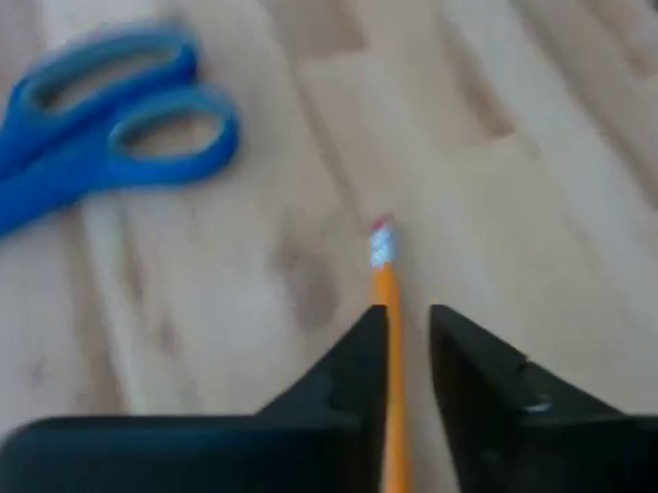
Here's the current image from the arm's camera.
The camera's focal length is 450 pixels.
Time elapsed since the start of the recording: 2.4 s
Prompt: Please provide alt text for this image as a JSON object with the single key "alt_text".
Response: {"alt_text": "A blurry view of a dark gripper above an orange pencil on a wooden surface, with blue-handled scissors to the upper left."}

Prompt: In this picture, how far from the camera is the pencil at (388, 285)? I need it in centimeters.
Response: 15.6

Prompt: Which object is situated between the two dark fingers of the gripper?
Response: An orange pencil

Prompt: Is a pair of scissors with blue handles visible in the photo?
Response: Yes

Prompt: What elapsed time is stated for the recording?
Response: 2.4 s

